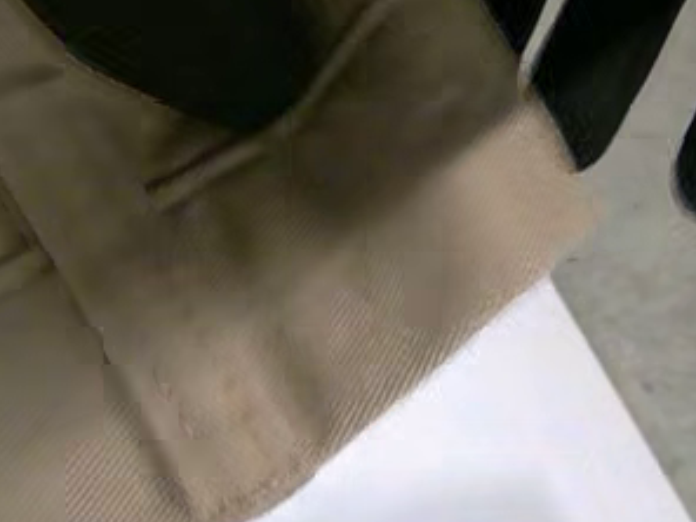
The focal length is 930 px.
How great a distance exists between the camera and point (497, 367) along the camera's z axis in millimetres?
425

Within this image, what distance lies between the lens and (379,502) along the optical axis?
0.952ft

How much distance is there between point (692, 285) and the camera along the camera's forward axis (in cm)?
54.0

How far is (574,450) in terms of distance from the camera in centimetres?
45.5

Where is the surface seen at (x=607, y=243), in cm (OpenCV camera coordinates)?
(15.8, -1.1, 55.3)

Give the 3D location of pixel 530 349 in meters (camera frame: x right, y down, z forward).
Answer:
(0.094, 0.045, 0.474)

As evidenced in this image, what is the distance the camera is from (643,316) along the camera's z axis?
557 millimetres

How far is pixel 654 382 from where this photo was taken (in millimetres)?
564

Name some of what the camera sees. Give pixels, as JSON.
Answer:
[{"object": "tan waistband", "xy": [233, 332]}]

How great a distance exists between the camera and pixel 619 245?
551 millimetres

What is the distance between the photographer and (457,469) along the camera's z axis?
34.2 cm
